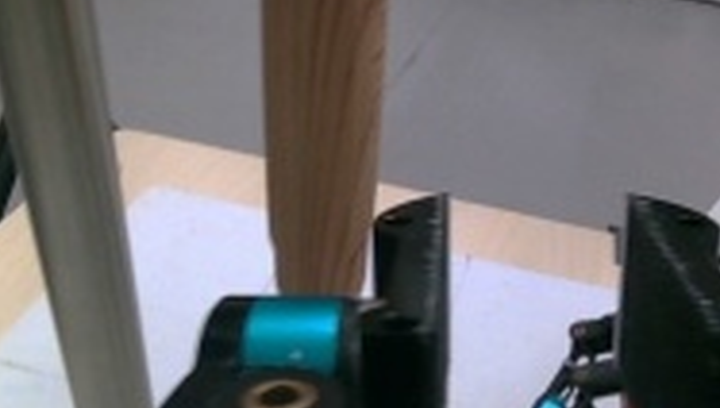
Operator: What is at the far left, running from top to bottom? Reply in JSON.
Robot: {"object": "smooth grey pole"}
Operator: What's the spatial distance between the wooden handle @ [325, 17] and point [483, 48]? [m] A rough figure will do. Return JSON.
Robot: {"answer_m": 2.4}
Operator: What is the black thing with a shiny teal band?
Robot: It looks like part of the robot's gripper.
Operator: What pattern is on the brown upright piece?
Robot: It has wood grain streaks running along its length.
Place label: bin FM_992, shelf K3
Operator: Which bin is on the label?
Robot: Bin FM_992
